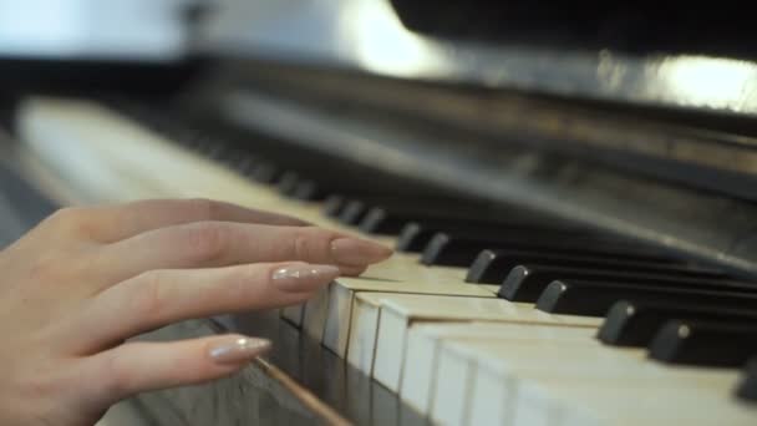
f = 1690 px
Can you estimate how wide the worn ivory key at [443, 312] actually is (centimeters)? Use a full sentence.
To grasp the worn ivory key at [443, 312], the gripper must open about 2.4 centimetres.
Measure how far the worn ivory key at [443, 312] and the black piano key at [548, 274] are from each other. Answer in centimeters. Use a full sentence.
Going straight from the worn ivory key at [443, 312] to the black piano key at [548, 274] covers 4.6 centimetres.
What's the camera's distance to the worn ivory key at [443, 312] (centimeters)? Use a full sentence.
The camera's distance to the worn ivory key at [443, 312] comes out to 40.1 centimetres.
